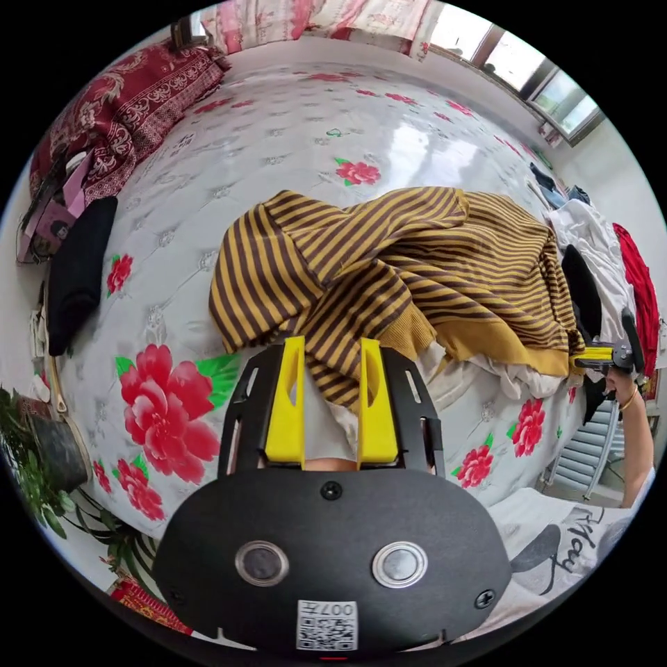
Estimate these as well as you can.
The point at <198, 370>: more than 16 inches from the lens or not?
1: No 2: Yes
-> 1
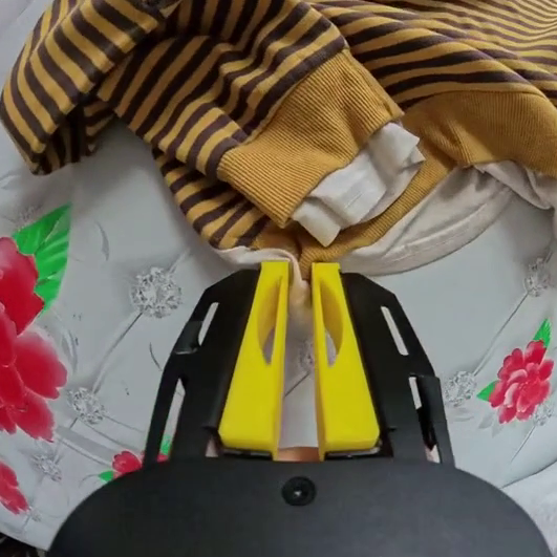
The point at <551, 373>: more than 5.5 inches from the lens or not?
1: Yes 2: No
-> 1
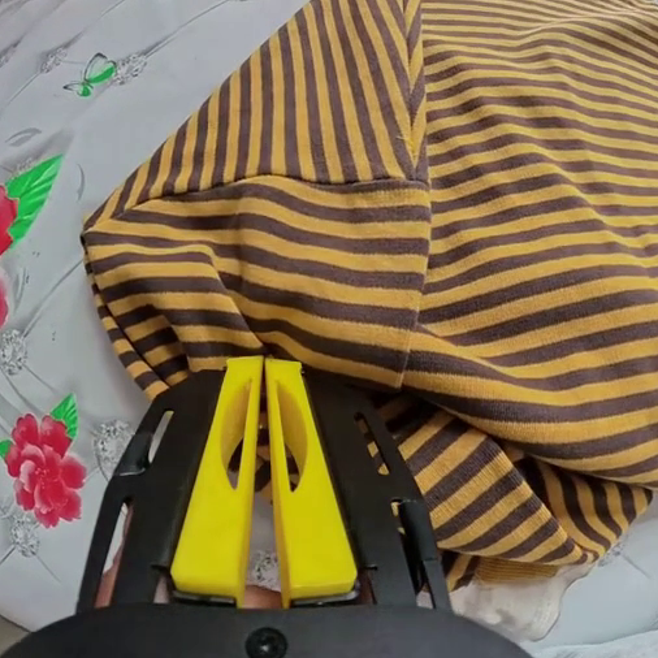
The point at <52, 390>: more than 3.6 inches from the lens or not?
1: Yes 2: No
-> 1
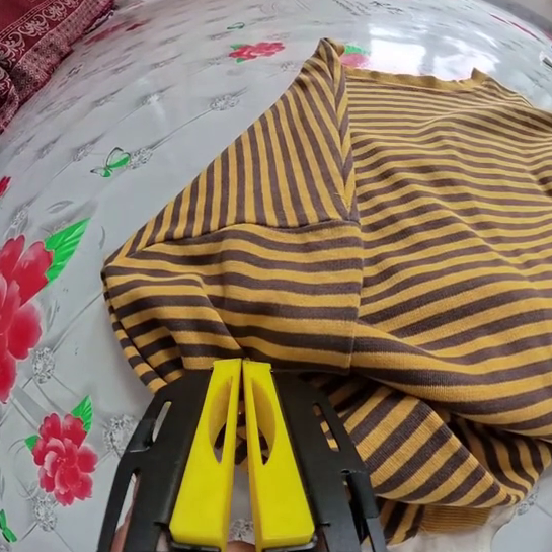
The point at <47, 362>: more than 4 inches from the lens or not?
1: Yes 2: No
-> 1
